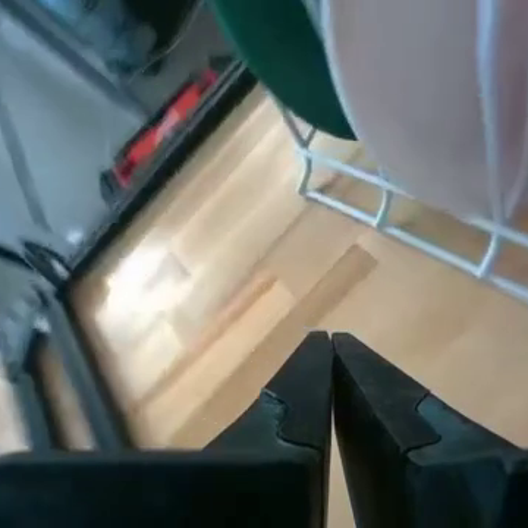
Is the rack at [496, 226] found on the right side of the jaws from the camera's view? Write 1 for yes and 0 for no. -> 1
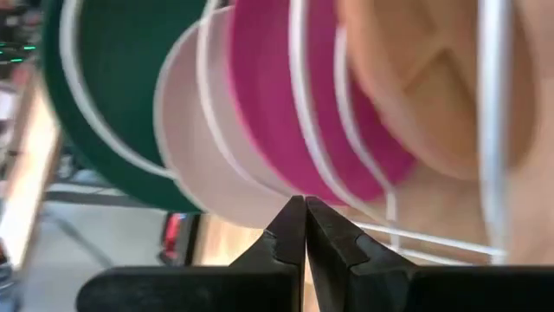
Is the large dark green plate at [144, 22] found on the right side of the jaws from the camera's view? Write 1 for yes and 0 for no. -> 0
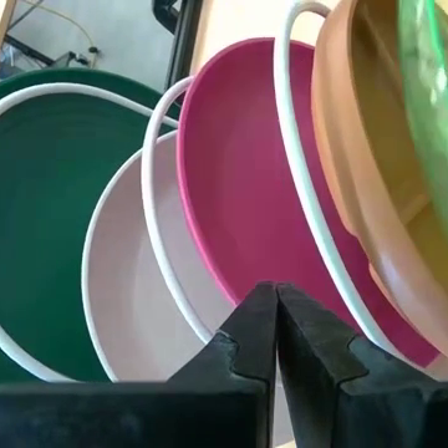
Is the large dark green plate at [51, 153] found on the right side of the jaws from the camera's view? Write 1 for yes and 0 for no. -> 0
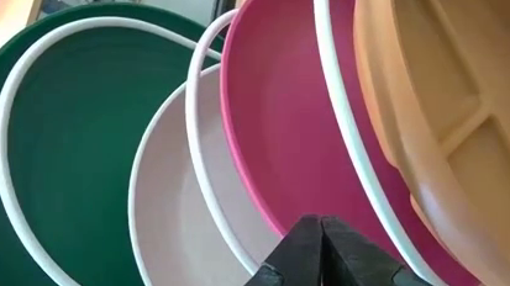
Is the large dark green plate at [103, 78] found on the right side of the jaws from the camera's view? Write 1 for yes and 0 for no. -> 0
